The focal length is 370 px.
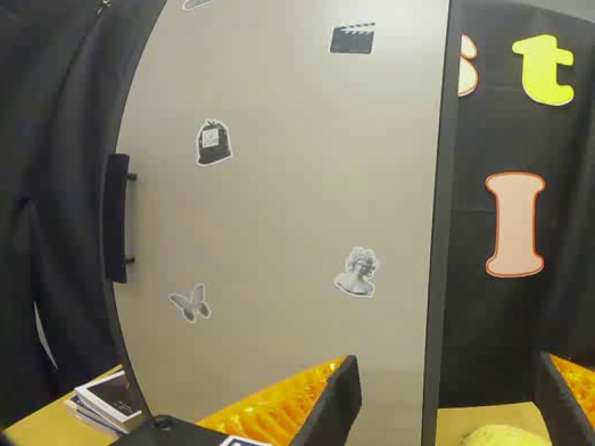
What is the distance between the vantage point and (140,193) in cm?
38.5

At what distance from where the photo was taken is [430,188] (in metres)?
0.33

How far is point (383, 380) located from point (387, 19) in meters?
0.44

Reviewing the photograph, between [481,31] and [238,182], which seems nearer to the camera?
[238,182]

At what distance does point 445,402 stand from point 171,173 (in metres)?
1.16

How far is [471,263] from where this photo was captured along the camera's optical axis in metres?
0.94

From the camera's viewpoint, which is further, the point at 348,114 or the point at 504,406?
the point at 504,406

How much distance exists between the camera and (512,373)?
827 mm

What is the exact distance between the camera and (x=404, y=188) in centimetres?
33.4

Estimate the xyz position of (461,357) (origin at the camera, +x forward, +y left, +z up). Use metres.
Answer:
(0.996, -0.482, -0.502)

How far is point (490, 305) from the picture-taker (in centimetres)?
92.1

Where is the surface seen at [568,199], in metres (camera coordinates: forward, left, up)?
(0.717, -0.668, 0.064)

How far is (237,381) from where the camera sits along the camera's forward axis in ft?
1.27

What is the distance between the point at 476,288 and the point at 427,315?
0.72m

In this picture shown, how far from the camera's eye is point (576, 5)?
27.13 inches

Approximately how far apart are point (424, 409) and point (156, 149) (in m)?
0.44

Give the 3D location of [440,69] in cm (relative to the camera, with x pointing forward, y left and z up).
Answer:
(31.9, -13.5, 18.0)

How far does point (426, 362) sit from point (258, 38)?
43.6cm

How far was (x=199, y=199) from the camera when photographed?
37.1cm

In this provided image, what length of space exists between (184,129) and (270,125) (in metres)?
0.10

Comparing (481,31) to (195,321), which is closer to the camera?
(195,321)
